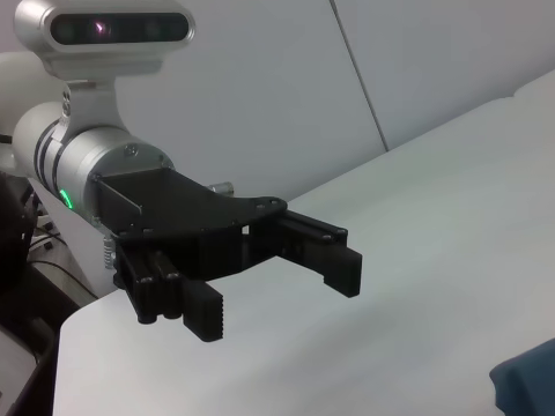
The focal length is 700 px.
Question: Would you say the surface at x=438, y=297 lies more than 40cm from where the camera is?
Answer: Yes

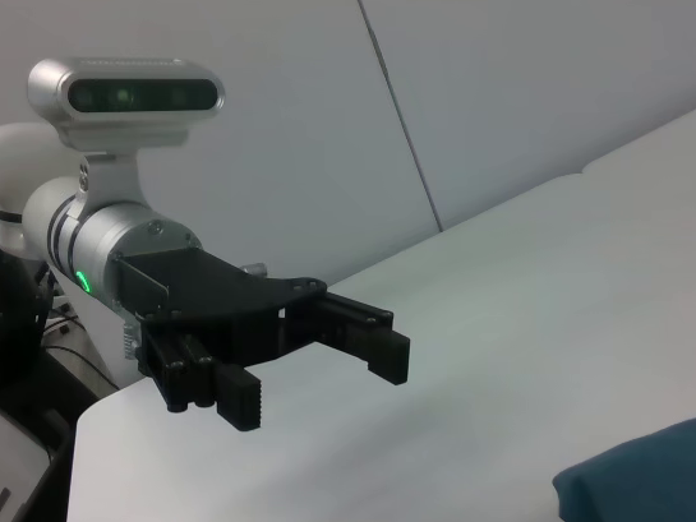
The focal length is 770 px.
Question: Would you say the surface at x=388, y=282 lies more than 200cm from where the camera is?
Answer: No

